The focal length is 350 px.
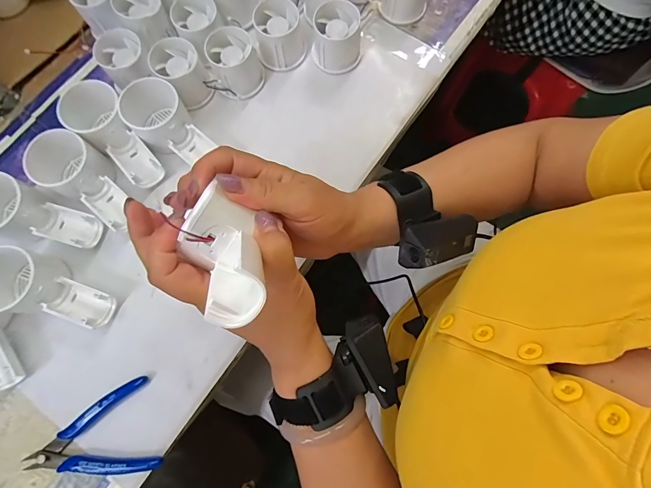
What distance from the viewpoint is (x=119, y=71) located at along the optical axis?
0.370 meters

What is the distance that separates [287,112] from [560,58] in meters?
0.623

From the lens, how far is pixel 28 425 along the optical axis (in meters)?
0.334

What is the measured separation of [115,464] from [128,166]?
29.2 cm

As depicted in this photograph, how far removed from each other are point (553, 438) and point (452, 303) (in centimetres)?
11.1

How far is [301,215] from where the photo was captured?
237 millimetres

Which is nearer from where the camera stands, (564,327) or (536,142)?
(564,327)

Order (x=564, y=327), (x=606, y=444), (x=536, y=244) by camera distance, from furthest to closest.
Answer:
(x=536, y=244) → (x=564, y=327) → (x=606, y=444)

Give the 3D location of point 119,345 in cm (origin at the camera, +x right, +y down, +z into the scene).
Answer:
(-20.5, 10.1, 34.9)

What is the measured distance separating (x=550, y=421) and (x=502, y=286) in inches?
3.52

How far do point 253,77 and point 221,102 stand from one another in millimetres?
47

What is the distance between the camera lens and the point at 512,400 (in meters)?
0.193

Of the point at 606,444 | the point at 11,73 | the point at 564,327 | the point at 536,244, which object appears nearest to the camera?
the point at 606,444

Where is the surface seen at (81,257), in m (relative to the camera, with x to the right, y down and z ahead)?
(-0.257, 0.014, 0.370)

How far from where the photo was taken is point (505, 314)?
0.227 m

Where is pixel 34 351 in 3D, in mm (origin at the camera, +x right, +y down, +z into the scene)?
(-285, 106, 344)

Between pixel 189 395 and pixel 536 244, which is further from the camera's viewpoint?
pixel 189 395

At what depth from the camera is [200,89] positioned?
39.1cm

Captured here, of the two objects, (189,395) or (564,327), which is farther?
(189,395)

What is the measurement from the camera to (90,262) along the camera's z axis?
0.371 m

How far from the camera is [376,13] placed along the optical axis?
42.6cm

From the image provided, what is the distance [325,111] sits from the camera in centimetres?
41.4

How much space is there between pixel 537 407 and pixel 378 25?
1.443ft
